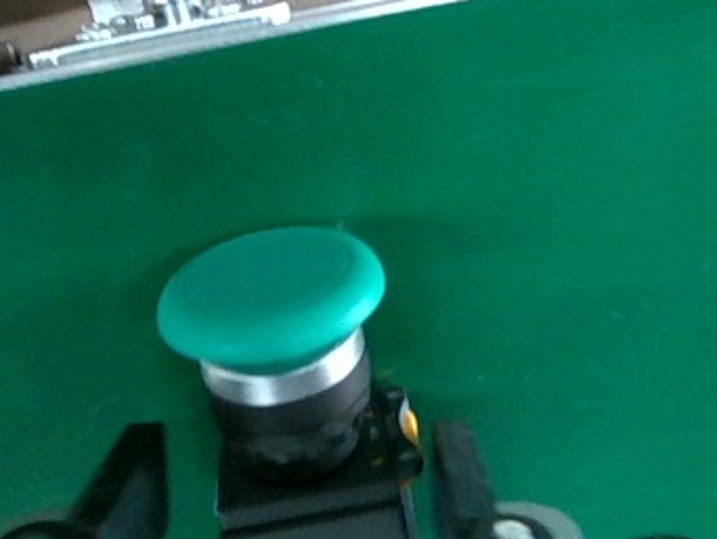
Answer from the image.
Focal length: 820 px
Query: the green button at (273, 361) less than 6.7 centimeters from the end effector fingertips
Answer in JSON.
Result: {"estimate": true}
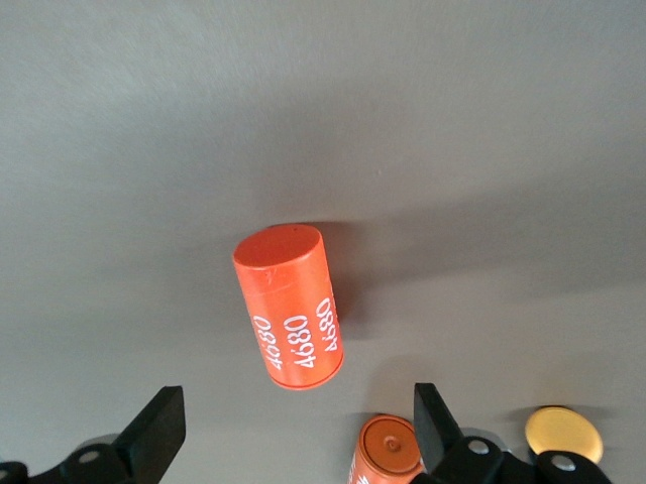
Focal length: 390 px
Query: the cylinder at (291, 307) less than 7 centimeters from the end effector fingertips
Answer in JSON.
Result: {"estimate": true}
